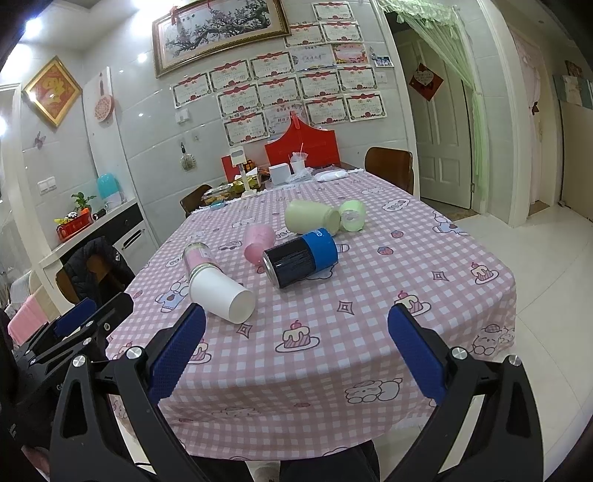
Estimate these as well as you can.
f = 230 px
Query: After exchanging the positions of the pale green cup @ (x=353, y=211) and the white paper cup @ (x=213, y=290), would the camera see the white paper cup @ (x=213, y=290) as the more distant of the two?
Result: yes
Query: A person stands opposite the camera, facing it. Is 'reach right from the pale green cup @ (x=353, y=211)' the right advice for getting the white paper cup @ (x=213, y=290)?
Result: yes
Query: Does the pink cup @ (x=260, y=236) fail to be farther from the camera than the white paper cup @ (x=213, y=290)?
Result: no
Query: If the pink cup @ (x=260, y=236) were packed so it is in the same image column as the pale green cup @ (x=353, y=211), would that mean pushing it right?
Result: yes
